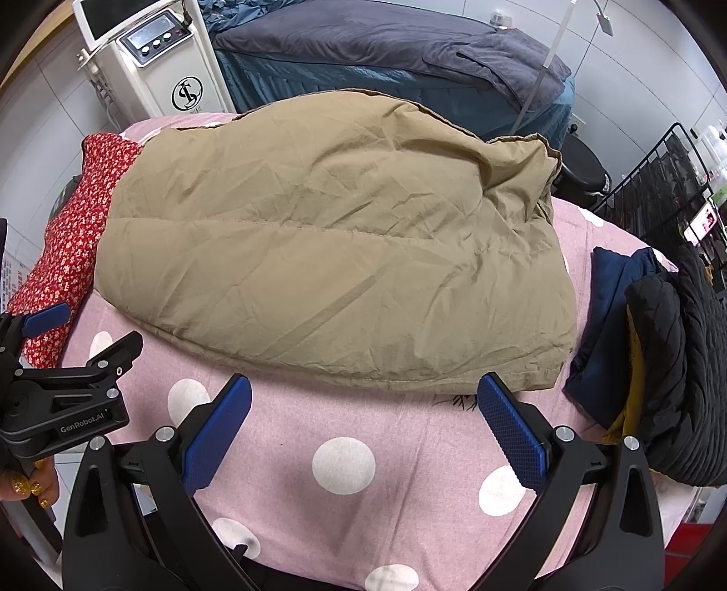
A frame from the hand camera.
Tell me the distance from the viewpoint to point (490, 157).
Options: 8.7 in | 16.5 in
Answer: 8.7 in
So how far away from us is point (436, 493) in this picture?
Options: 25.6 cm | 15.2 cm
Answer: 25.6 cm
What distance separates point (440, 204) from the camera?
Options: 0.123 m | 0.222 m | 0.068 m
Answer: 0.222 m
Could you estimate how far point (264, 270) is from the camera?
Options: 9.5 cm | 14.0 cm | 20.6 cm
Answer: 20.6 cm
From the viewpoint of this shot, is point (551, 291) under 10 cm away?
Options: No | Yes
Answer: No
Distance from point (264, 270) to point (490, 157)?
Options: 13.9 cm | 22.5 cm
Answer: 22.5 cm
